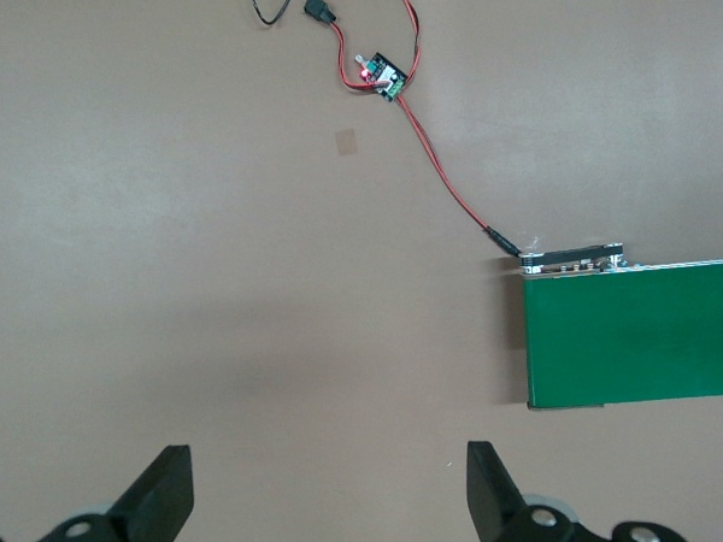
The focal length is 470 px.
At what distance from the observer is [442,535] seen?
2.059 ft

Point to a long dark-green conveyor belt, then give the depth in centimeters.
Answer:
[634,331], 50.6 centimeters

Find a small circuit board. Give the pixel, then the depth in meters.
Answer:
(383, 76), 0.551 meters

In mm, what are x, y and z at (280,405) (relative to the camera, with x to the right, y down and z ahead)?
(-109, 180, 621)

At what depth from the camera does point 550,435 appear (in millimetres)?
599

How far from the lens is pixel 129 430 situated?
642 mm

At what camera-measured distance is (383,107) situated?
0.56m

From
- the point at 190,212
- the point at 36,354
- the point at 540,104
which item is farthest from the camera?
the point at 36,354

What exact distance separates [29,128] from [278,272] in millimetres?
372

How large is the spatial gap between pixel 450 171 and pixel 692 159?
28.1 cm

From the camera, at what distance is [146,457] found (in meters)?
0.65

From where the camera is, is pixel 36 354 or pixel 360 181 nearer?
pixel 360 181

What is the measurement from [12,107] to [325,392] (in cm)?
54.4

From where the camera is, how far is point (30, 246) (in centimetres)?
61.9

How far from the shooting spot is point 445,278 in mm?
584

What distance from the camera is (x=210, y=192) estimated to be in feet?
1.94

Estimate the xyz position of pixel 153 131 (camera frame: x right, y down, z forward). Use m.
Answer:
(-0.262, -0.175, 0.588)

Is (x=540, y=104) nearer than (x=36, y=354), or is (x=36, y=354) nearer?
(x=540, y=104)

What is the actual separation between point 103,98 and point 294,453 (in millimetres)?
523
